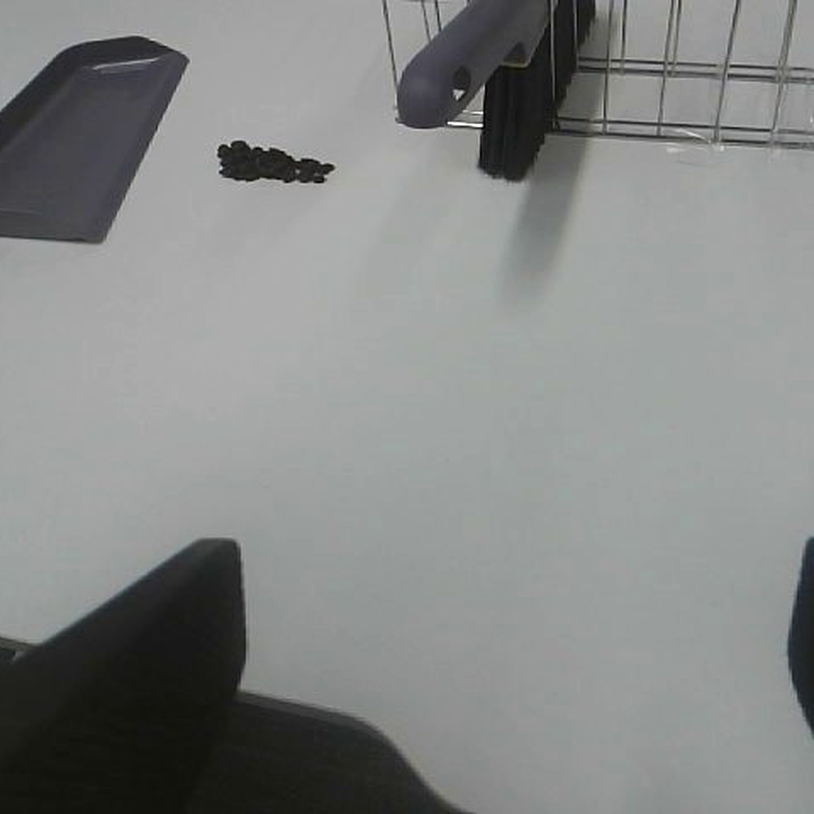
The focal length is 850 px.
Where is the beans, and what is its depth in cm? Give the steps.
Location: (275, 165)
Endpoints: (219, 160), (329, 164)
Span in the image = √((329 - 219)² + (164 - 160)²) = 110 px
True span ≈ 7.6 cm
Distance from the camera = focal length · true span / span in the image = 850 · 7.6 / 110 = 58.7 cm
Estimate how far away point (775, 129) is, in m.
0.571
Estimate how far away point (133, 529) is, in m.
0.399
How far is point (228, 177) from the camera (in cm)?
56.6
